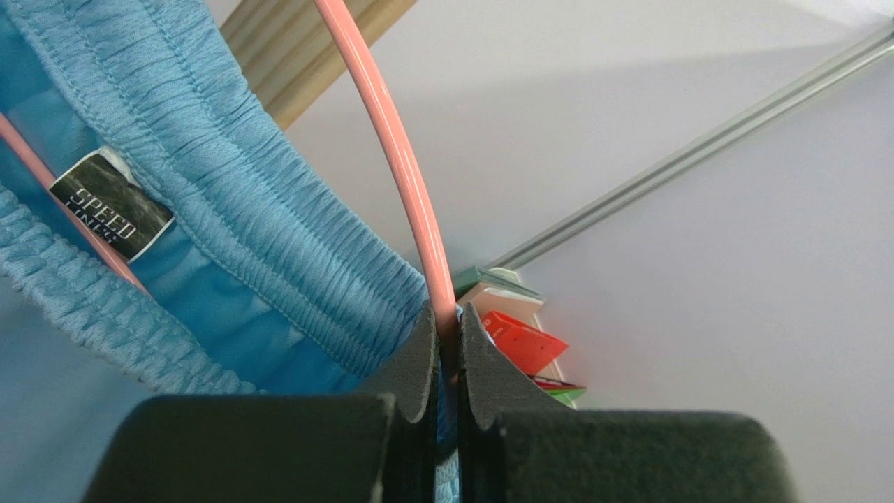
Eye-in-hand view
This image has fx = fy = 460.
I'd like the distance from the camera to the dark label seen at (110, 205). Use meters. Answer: about 0.135 meters
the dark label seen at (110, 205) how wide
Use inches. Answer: about 0.7 inches
